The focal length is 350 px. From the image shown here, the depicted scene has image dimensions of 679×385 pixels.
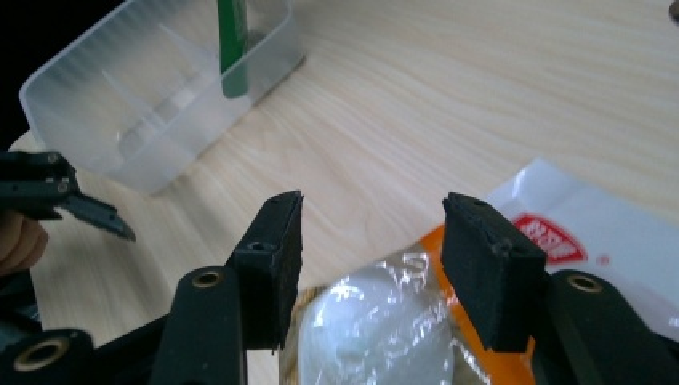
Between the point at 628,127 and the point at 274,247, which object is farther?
the point at 628,127

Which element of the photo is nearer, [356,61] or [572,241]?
[572,241]

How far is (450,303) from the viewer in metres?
0.176

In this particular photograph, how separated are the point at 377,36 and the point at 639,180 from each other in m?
0.246

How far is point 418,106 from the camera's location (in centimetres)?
28.0

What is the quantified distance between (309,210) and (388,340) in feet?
0.394

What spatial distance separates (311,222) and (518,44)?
21.9 cm

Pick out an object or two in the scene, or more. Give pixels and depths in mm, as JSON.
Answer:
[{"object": "snack bag", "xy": [447, 320], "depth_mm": 170}]

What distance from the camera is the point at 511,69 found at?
0.269 metres

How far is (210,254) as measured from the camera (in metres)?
0.274

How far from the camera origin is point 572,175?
213 millimetres

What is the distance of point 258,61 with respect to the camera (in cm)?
31.5

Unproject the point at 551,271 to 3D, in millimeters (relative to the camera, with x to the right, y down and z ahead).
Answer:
(101, 38, 164)

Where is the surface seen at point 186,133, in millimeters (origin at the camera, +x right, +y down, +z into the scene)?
(-135, -51, 306)

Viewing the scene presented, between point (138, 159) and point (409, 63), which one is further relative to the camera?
point (409, 63)

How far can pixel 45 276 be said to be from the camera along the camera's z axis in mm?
321

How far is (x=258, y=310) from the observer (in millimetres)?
72

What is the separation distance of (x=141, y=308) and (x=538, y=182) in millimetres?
298
